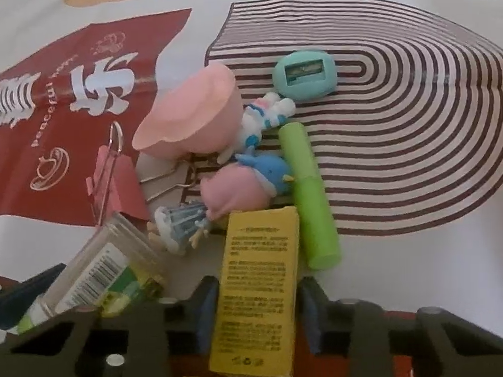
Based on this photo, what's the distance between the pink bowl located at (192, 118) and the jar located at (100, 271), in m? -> 0.094 m
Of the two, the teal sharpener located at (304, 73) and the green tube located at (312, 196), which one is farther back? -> the teal sharpener
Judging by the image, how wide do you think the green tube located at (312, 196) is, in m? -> 0.017 m
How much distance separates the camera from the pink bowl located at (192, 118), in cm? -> 19.8 cm
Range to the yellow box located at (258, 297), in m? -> 0.133 m
